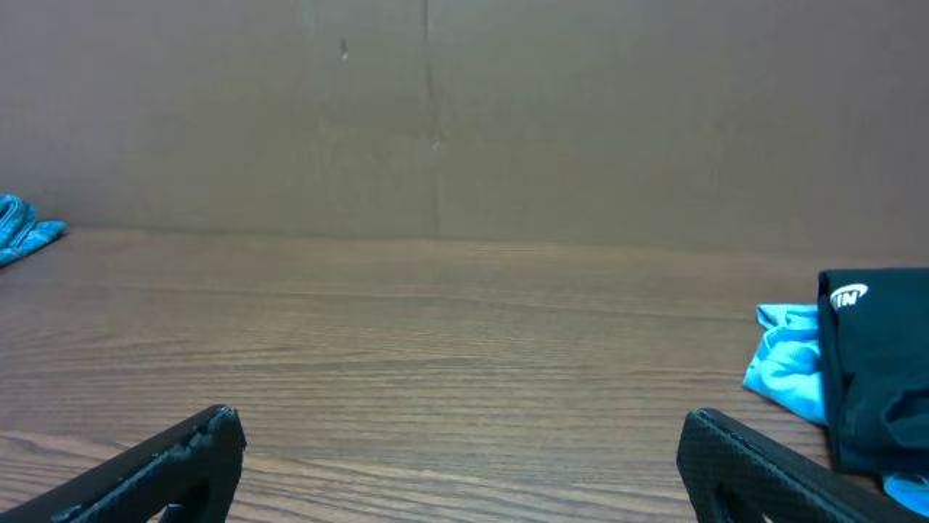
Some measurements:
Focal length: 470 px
(1) left or right for the white logo
Solution: Right.
(2) How far in the gripper's pointing direction does the white logo lie beyond the fingertips in cm?
Solution: 23.9cm.
